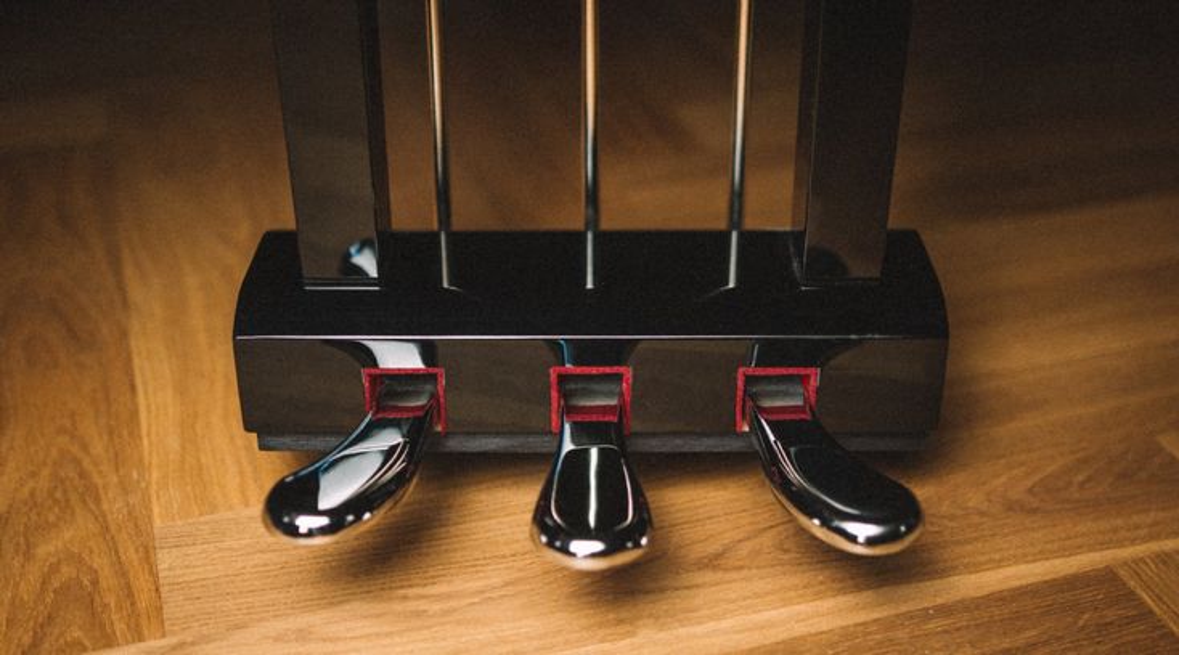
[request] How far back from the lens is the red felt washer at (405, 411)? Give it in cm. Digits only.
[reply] 102.6
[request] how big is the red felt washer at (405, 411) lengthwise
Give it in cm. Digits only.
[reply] 4.1
